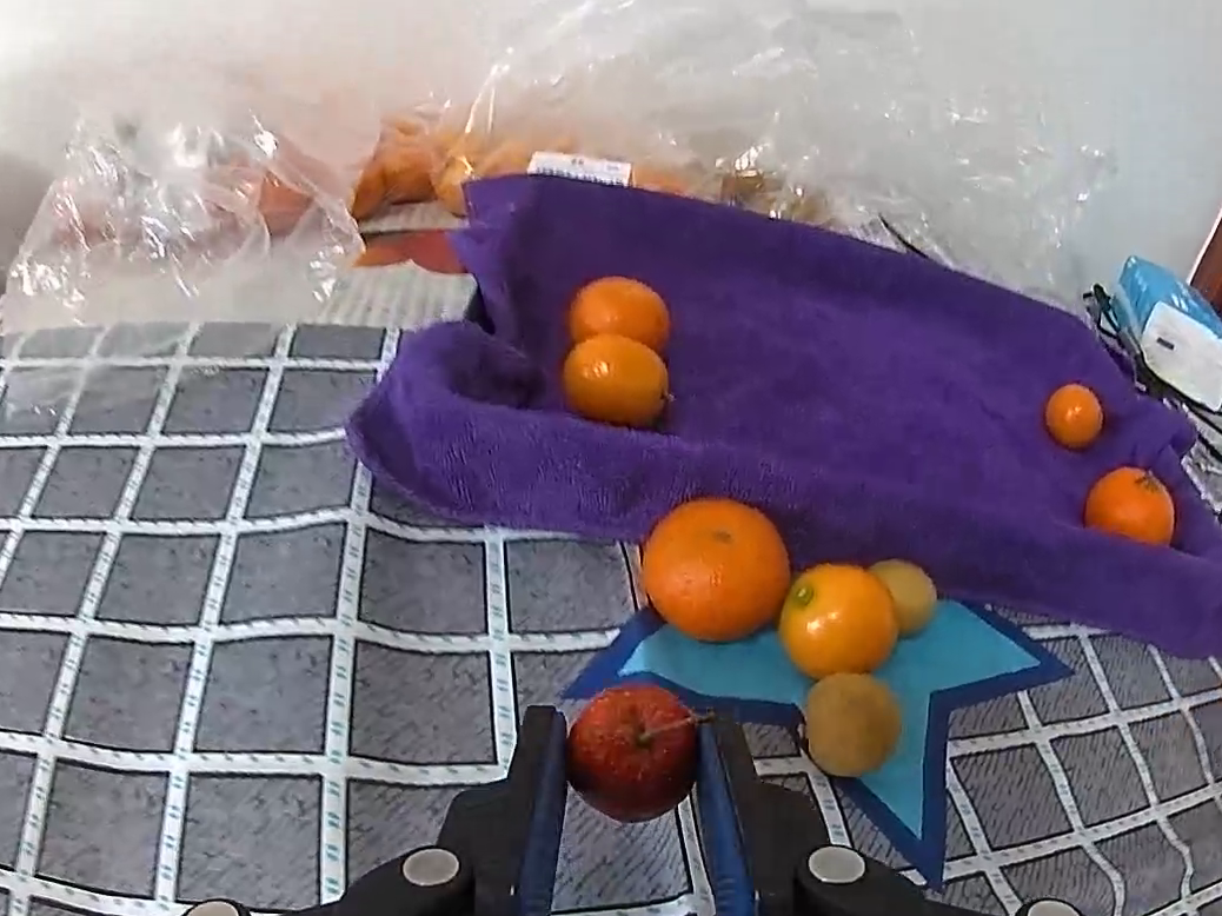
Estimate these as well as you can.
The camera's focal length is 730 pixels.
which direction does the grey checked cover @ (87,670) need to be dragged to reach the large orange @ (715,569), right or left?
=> right
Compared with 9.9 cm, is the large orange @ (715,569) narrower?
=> Yes
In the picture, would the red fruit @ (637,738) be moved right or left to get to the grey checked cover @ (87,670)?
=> left
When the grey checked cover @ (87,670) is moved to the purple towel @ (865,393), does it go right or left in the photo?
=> right
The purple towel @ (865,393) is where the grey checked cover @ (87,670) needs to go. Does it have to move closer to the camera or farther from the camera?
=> farther
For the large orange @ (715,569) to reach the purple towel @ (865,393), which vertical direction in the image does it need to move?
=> up
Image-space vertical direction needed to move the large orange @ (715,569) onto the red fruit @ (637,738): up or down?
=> down
